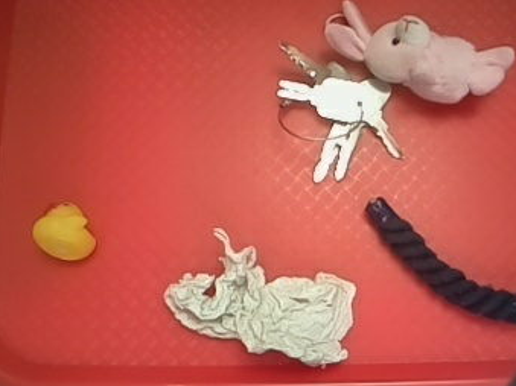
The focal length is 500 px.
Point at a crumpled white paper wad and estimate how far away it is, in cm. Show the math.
Location: (270, 307)
Endpoints: (190, 273), (344, 335)
Size in the image = √((344 − 190)² + (335 − 273)²) = 166 px
Physical size ≈ 9.3 cm
Distance = focal length × physical size ÷ size in the image = 500 × 9.3 ÷ 166 = 28.0 cm
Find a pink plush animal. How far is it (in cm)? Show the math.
Location: (430, 58)
Endpoints: (325, 27), (500, 84)
Size in the image = √((500 − 325)² + (84 − 27)²) = 184 px
Physical size ≈ 10.3 cm
Distance = focal length × physical size ÷ size in the image = 500 × 10.3 ÷ 184 = 28.0 cm
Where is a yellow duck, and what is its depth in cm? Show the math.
Location: (63, 234)
Endpoints: (50, 209), (76, 260)
Size in the image = √((76 − 50)² + (260 − 209)²) = 57 px
Physical size ≈ 3.2 cm
Distance = focal length × physical size ÷ size in the image = 500 × 3.2 ÷ 57 = 28.1 cm
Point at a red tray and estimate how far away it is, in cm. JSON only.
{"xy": [127, 34], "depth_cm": 30.1}
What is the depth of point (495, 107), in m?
0.295
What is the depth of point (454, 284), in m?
0.277
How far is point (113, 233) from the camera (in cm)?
28.9
